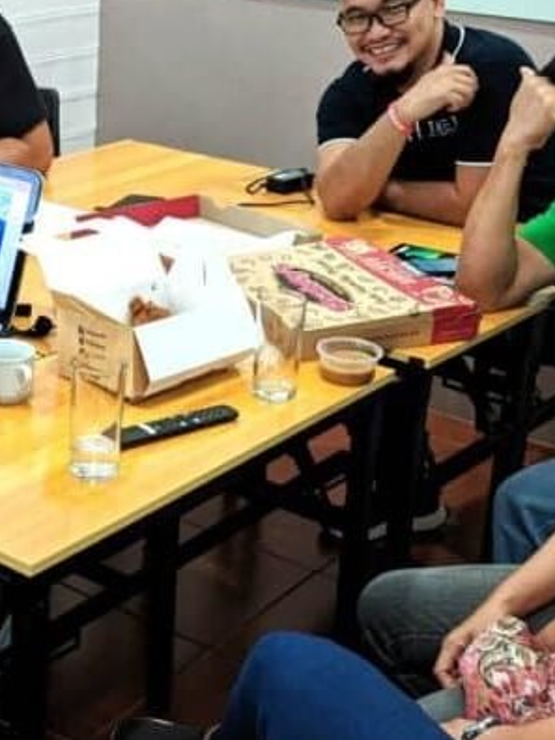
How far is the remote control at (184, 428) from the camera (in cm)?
183.3
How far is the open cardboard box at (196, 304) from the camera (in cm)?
192.2
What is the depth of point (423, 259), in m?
2.54
